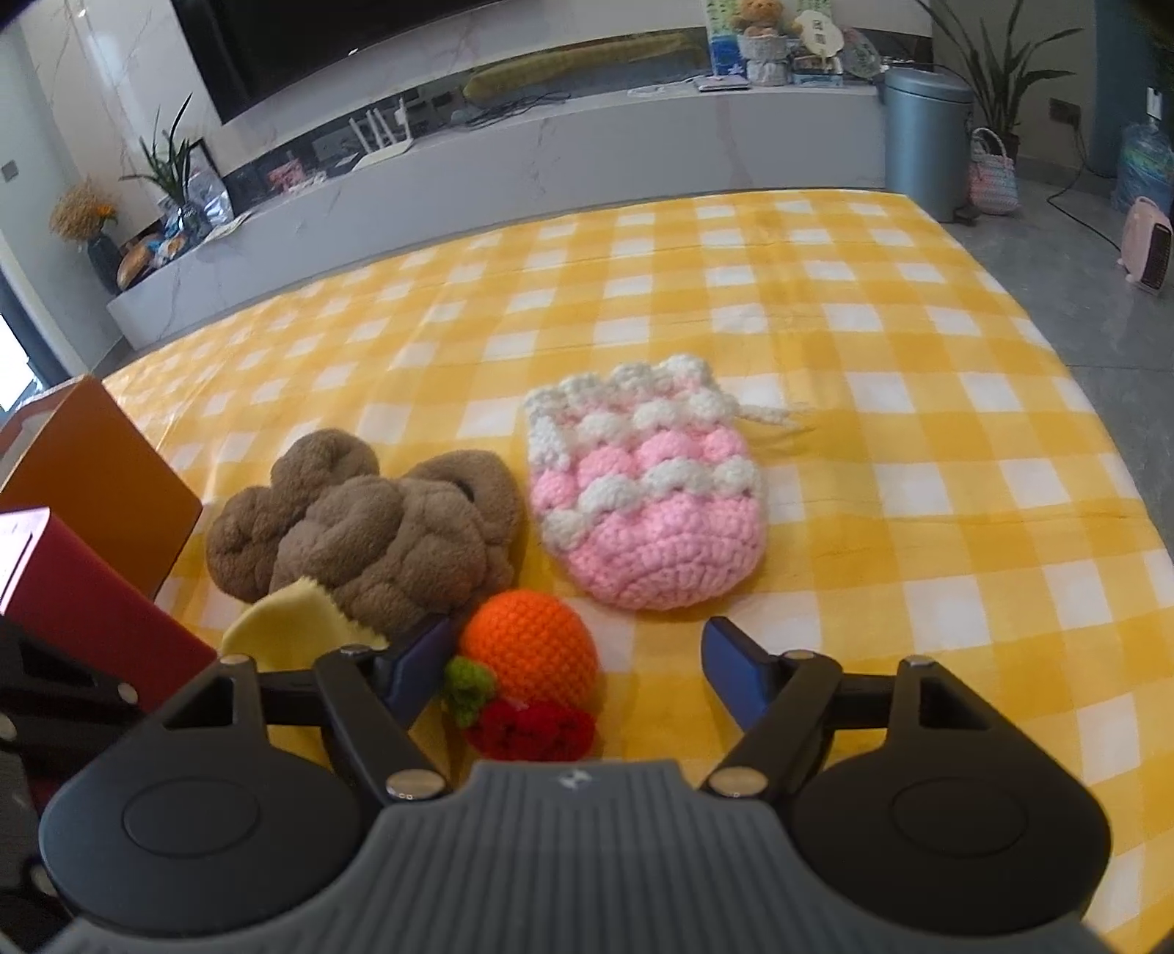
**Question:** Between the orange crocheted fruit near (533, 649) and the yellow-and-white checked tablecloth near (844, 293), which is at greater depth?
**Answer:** The yellow-and-white checked tablecloth is deeper.

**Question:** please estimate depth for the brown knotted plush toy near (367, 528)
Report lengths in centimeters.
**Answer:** About 15.1 cm.

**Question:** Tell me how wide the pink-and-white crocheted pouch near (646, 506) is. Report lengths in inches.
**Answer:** Just about 2.9 in.

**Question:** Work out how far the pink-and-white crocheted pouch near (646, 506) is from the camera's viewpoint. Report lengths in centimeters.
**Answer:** Depth: 16.7 cm.

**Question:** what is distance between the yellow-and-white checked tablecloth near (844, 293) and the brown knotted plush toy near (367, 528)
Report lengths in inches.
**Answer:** About 10.2 in, straight-line.

